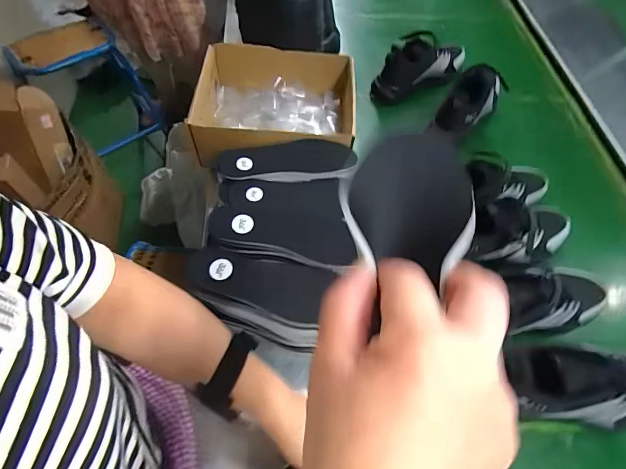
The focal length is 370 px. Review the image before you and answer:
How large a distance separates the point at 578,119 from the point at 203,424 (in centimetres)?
90.7

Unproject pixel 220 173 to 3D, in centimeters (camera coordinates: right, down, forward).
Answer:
(-13.5, -8.9, 53.7)

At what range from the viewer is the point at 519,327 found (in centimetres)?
50.1

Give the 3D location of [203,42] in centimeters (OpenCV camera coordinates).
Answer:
(-38.2, -67.1, 128.6)

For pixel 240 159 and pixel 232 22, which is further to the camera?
pixel 232 22

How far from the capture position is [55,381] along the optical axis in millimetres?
201

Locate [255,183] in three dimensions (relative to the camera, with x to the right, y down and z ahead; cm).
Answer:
(-8.3, -7.4, 53.1)

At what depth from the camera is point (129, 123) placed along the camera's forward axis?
1622 millimetres

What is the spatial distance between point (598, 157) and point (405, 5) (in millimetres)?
688

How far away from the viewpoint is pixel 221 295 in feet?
1.458

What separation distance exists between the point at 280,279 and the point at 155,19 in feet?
3.430

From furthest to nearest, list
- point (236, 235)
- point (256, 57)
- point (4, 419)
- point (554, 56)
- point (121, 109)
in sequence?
point (121, 109), point (554, 56), point (256, 57), point (236, 235), point (4, 419)

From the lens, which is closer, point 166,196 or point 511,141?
point 511,141

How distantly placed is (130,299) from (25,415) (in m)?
0.148

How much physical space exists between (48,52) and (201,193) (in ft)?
2.091

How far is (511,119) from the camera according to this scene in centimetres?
81.0

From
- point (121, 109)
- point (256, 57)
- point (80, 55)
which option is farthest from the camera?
point (121, 109)

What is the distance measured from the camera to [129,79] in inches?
58.33

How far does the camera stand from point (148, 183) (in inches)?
44.96

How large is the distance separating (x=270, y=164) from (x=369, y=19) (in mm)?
644

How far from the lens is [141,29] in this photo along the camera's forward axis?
1138 millimetres

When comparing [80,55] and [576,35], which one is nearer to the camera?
[80,55]

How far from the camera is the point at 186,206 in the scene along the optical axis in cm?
111.8
